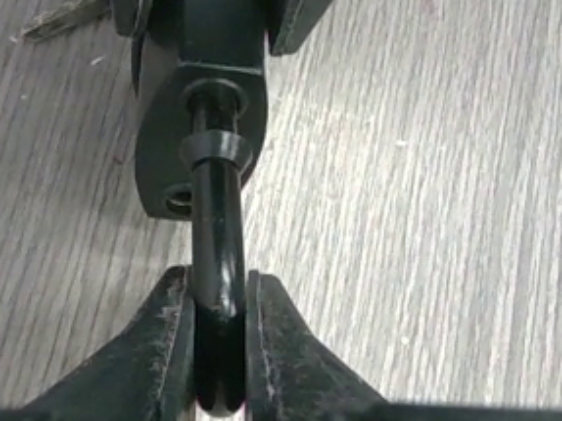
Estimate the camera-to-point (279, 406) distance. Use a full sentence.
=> From where the picture was taken, point (279, 406) is about 83 millimeters away.
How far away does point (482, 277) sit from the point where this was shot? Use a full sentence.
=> The z-distance from the camera to point (482, 277) is 224 millimeters.
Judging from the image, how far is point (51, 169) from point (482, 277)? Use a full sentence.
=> A string stretched from point (51, 169) to point (482, 277) would measure 123 millimeters.
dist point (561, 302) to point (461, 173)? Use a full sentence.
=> From point (561, 302) to point (461, 173) it is 48 millimeters.
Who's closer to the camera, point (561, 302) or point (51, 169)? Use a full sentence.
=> From the camera's viewpoint, the closer of point (561, 302) and point (51, 169) is point (51, 169).
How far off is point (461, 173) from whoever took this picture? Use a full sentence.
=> Point (461, 173) lies at roughly 228 millimeters from the camera.
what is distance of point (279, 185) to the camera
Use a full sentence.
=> Seen from the camera, point (279, 185) lies at a depth of 209 millimeters.
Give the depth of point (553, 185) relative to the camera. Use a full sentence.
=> Point (553, 185) appears at a camera distance of 237 millimeters.
